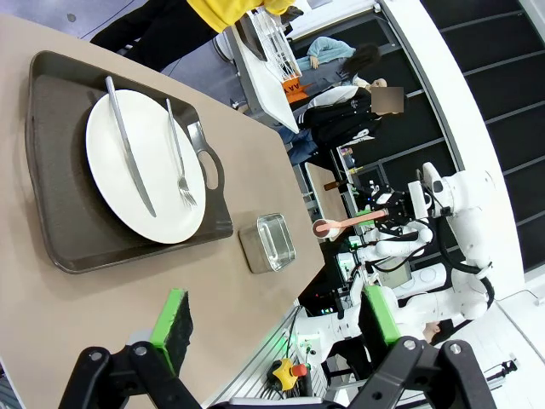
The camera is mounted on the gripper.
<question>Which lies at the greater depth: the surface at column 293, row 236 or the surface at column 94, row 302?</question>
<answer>surface at column 293, row 236</answer>
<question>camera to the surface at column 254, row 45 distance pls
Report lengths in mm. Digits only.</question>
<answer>1378</answer>
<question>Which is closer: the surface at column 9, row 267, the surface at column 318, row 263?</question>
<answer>surface at column 9, row 267</answer>
